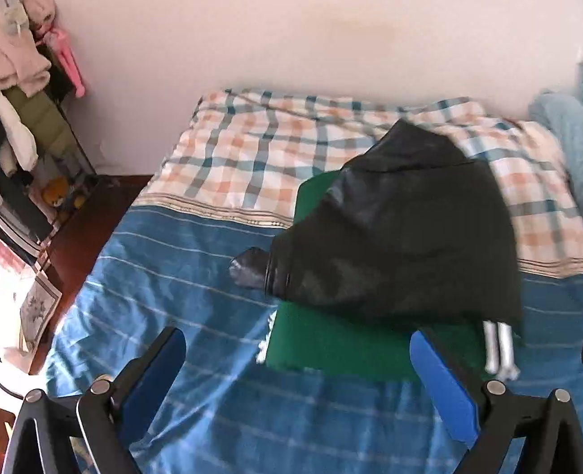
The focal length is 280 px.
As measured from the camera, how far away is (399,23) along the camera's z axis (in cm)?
54.8

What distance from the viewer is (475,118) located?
1.839 feet

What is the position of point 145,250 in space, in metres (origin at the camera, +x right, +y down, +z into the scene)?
(-0.248, 0.022, 0.427)

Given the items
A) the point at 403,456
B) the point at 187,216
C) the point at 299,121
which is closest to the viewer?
the point at 403,456

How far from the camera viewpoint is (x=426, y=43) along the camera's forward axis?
1.863ft

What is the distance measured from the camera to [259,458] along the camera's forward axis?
9.13 inches

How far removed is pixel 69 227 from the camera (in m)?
1.345

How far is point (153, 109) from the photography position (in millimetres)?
997

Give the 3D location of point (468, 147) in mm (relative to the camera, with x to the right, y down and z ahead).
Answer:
(396, -203, 507)

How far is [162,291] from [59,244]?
152.4 centimetres

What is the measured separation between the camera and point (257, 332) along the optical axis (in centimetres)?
33.3

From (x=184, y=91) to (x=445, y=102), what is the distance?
90.1 centimetres

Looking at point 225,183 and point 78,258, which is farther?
point 78,258

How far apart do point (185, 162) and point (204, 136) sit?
0.354 feet

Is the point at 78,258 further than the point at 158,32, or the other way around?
the point at 78,258

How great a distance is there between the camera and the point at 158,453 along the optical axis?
23.1 centimetres

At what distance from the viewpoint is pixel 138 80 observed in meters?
0.879

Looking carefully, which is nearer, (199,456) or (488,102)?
(199,456)

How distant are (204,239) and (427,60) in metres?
0.760

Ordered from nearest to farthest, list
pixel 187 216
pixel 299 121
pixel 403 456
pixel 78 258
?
pixel 403 456, pixel 187 216, pixel 299 121, pixel 78 258

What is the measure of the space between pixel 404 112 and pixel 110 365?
33.81 inches

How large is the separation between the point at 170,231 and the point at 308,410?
1.190ft

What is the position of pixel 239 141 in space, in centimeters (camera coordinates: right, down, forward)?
(-12.4, -22.7, 62.8)
